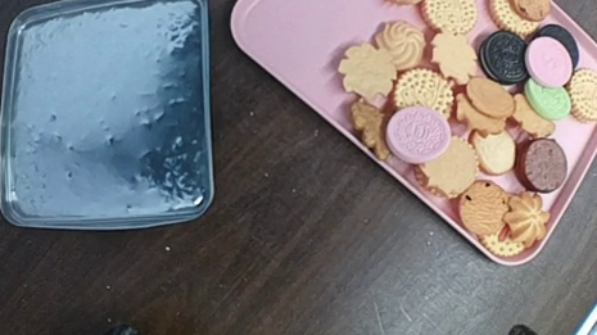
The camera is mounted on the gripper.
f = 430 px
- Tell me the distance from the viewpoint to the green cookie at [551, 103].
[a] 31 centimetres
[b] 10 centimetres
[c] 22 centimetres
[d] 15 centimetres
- [a] 31 centimetres
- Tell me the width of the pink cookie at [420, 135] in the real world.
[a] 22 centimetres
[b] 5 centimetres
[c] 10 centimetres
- [b] 5 centimetres
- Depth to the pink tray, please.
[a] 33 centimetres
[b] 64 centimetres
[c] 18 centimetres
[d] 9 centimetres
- [a] 33 centimetres
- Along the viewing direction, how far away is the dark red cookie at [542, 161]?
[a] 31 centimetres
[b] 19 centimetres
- [a] 31 centimetres
